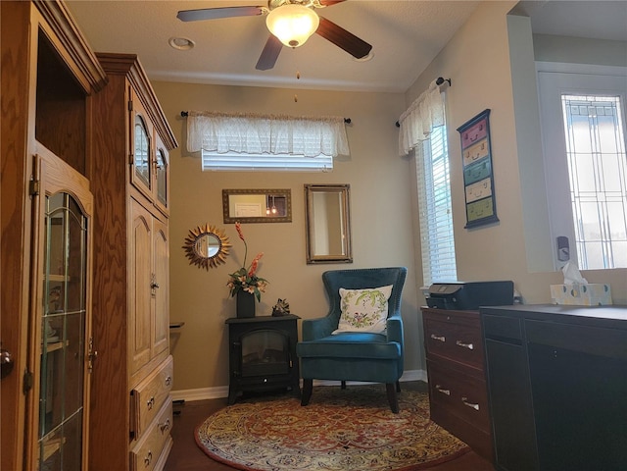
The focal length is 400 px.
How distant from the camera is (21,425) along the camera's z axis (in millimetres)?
1084

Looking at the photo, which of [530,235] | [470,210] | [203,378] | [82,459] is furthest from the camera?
[203,378]

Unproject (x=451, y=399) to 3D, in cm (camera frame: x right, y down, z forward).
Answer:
(78, 93, 228)

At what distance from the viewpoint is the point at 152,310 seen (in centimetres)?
217

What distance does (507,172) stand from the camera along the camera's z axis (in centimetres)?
248

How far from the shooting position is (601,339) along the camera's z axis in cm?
134

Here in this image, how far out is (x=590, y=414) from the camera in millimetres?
1749

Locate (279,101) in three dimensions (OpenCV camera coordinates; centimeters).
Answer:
(-33, -129, 389)

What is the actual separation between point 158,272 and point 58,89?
3.53ft

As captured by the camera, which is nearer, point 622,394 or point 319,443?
point 622,394

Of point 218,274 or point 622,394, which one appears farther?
point 218,274

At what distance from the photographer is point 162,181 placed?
263 cm

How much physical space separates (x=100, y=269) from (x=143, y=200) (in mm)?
484

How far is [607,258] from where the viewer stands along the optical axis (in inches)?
94.2

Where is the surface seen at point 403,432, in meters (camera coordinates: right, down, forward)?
(0.55, 1.21, 2.48)

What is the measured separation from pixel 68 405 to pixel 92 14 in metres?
2.55

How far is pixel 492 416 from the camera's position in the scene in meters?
1.92

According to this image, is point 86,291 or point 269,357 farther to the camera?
point 269,357

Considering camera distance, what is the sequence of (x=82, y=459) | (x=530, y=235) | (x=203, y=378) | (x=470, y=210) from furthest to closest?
(x=203, y=378) > (x=470, y=210) > (x=530, y=235) > (x=82, y=459)

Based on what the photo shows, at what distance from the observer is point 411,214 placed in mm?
3992

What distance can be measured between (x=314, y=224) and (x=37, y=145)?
2739 mm

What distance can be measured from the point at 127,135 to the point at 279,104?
2.31 meters

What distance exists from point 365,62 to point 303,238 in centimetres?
166
